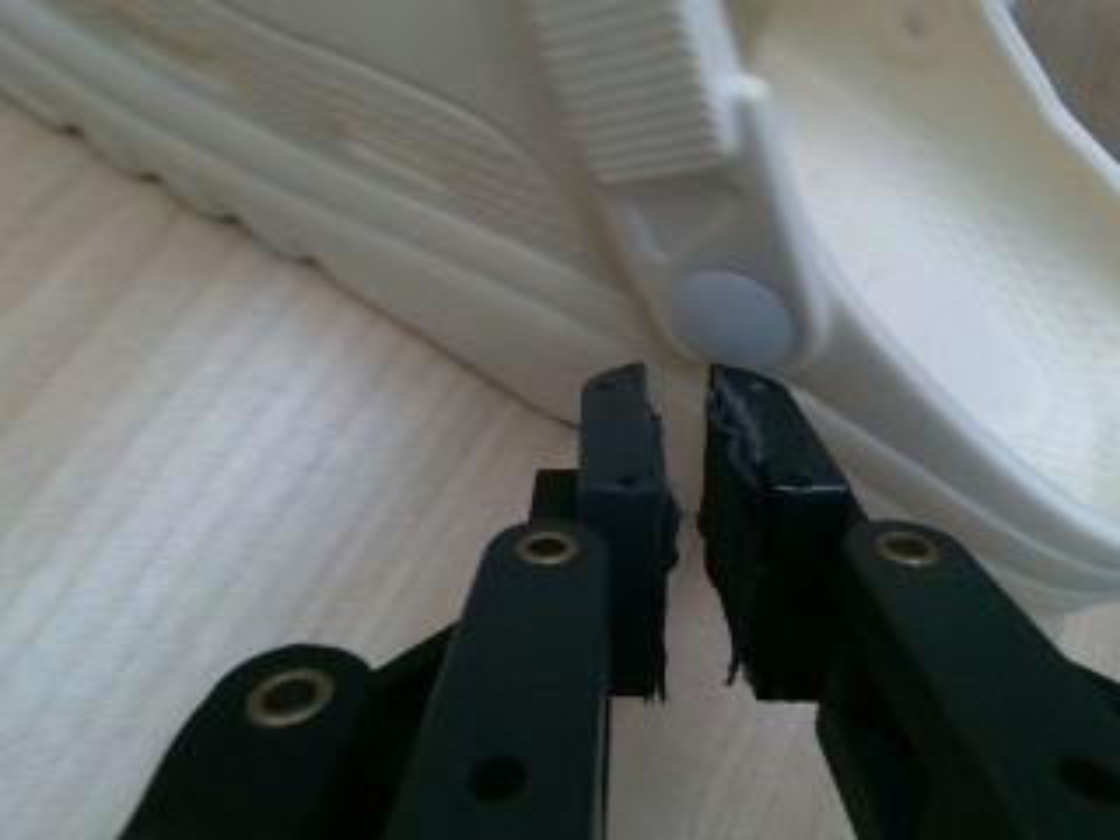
Would the strap rivet at (736, 316) make it through a 3 cm-wide passage?
[A] Yes
[B] No
A
i need the depth for the strap rivet at (736, 316)
[A] 59.2 cm
[B] 9.0 cm
[C] 31.6 cm
[D] 16.9 cm
B
